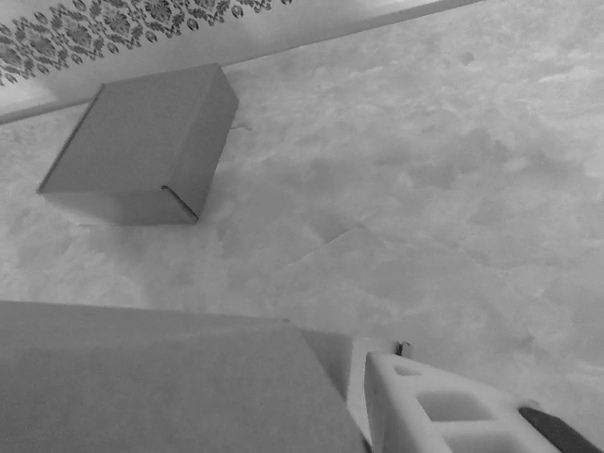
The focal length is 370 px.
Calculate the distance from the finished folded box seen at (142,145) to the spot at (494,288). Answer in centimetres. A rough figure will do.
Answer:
31
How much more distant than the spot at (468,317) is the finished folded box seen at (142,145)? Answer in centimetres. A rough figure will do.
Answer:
11
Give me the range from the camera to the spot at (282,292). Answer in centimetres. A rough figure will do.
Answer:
28
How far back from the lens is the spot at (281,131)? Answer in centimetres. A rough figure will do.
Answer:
36
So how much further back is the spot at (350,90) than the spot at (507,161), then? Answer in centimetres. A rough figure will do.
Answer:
9
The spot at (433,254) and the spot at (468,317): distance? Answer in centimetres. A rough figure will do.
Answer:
5
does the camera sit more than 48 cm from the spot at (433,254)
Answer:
no
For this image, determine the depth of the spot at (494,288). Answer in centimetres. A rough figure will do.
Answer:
23
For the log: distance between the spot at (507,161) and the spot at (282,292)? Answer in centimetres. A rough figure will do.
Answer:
19
